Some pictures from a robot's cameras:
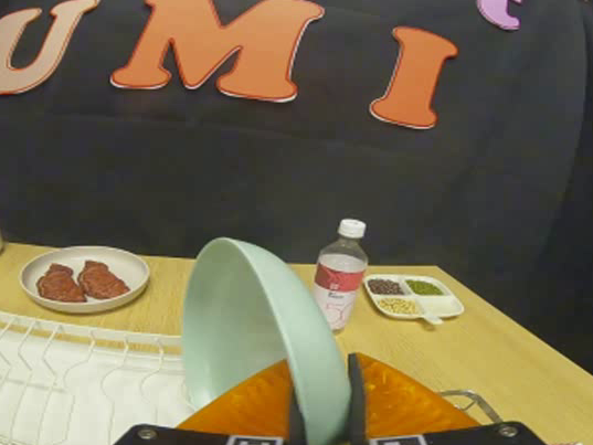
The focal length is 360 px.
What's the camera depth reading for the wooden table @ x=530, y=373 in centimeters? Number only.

38.6

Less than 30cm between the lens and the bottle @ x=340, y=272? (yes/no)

No

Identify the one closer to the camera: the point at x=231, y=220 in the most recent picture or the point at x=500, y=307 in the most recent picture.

point at x=231, y=220 in the most recent picture

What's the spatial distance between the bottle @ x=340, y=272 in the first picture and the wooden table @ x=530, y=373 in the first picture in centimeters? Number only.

32.6

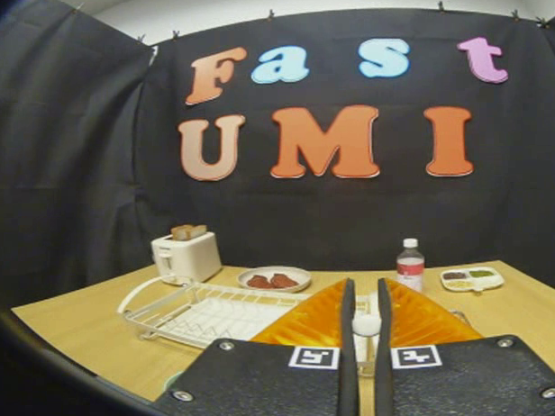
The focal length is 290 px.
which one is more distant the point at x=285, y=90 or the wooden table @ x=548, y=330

point at x=285, y=90

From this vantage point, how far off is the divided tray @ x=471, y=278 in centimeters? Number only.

60.8

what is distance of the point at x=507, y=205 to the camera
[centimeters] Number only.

73.6

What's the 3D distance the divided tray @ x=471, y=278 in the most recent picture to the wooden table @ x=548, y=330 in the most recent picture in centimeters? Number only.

31.6

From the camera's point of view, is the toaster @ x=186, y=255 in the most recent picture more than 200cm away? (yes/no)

No

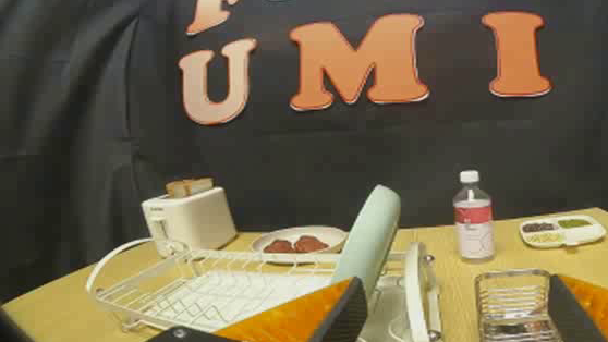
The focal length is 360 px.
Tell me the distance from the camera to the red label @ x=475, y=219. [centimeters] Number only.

49.9

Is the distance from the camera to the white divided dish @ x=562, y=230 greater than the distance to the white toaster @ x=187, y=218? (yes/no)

No

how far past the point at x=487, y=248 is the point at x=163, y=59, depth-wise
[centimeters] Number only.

58.3

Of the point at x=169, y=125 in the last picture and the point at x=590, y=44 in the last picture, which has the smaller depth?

point at x=590, y=44 in the last picture

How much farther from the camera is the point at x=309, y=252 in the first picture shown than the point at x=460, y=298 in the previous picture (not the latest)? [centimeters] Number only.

19.5

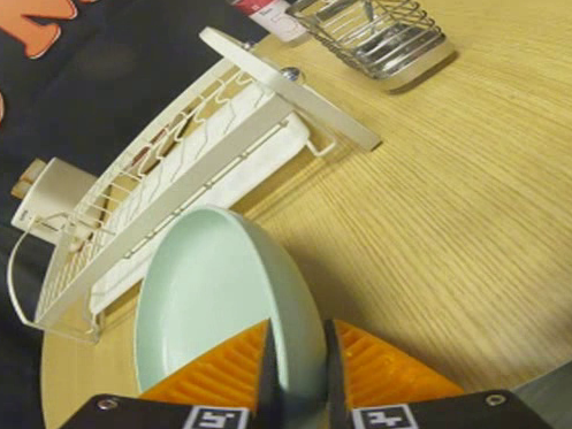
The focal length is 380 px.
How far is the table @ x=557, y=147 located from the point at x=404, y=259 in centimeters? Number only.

9.5

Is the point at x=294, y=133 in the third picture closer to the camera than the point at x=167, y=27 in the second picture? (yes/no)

Yes

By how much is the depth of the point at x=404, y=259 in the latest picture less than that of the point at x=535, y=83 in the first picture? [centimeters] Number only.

52.6

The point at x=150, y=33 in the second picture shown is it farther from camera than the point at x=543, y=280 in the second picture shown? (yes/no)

Yes

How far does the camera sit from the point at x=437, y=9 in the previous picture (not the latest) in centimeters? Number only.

74.9

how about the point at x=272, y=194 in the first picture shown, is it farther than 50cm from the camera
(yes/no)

Yes

